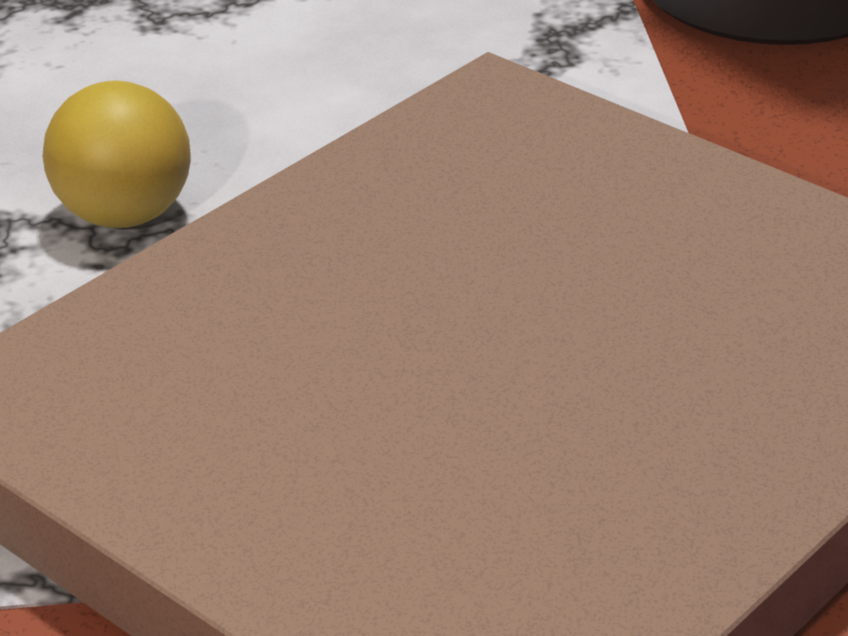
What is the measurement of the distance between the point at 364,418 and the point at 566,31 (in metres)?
0.258

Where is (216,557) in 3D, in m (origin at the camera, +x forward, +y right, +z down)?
(0.473, -0.048, 0.056)

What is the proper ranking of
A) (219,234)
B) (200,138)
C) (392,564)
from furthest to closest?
(200,138) → (219,234) → (392,564)

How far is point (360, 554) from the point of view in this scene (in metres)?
0.473

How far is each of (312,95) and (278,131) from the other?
25mm

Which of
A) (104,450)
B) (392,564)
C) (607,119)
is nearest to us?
(392,564)

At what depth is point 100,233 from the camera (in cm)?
62.9

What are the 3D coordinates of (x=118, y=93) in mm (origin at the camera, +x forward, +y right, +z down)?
(608, -91, -67)

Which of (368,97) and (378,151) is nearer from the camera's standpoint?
(378,151)

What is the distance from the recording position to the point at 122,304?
0.556 meters

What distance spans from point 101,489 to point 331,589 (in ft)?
0.221

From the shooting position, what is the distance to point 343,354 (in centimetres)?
53.5

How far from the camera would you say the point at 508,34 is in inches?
28.64

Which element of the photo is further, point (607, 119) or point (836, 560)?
point (607, 119)

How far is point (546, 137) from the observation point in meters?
0.622

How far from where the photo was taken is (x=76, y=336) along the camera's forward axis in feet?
1.785

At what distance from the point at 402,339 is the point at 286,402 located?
39 mm

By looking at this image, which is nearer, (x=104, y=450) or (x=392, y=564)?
(x=392, y=564)

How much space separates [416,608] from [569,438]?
2.76 inches

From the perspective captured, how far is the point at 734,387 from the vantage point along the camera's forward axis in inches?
20.52

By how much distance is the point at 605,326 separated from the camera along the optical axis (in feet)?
1.783

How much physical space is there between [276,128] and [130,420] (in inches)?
7.35

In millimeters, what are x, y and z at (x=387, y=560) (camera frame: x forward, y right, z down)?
(472, -9, 56)
